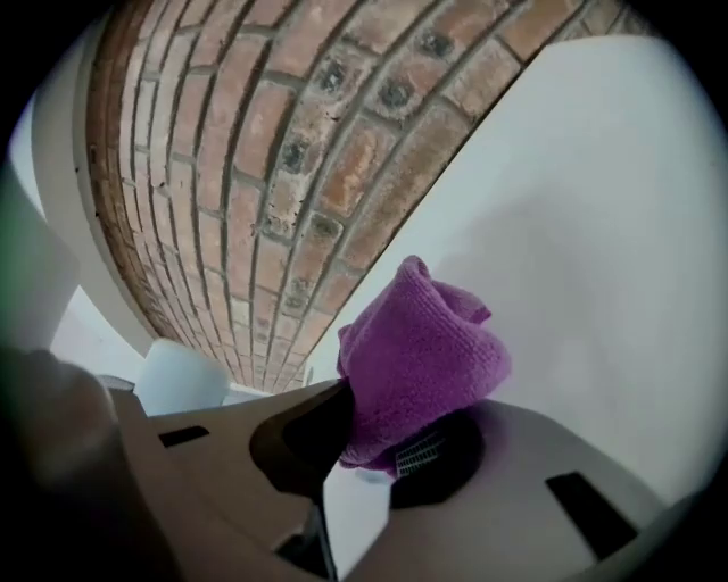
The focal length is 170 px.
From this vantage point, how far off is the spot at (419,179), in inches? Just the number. 6.8
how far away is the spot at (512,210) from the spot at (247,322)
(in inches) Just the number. 20.2
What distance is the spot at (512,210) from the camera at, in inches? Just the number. 3.5
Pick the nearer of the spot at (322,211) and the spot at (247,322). spot at (322,211)
